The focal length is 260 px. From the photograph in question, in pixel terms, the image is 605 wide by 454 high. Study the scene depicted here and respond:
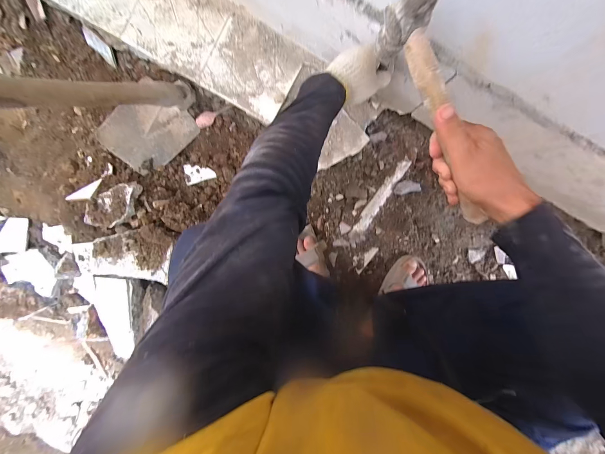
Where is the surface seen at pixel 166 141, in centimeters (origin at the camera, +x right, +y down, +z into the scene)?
(-36.6, -23.2, 70.5)

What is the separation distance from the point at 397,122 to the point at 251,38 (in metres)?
0.396

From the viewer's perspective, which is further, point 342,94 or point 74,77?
point 74,77

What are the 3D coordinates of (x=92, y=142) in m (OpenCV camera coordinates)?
(-0.571, -0.230, 0.713)

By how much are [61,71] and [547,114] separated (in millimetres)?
1095

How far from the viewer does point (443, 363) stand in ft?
1.403

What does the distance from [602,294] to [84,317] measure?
1.017 m

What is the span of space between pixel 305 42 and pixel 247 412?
0.660m

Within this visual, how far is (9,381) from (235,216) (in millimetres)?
1111

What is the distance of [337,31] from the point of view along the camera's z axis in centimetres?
47.6

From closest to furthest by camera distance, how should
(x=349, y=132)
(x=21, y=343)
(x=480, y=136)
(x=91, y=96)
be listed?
(x=480, y=136), (x=91, y=96), (x=349, y=132), (x=21, y=343)

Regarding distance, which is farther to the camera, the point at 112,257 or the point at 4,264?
the point at 4,264

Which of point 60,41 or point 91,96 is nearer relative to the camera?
point 91,96

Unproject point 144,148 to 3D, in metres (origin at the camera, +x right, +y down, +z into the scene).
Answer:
(-0.417, -0.208, 0.693)

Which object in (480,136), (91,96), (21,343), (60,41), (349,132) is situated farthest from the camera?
(21,343)

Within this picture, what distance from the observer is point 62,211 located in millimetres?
658

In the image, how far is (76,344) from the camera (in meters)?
0.730

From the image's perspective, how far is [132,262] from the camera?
2.119 ft

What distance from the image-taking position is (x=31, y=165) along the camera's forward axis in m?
0.725

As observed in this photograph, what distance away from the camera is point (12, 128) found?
0.730 m

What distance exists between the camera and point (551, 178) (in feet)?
1.719

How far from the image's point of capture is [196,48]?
60.2 cm

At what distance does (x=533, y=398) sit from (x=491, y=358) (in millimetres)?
59
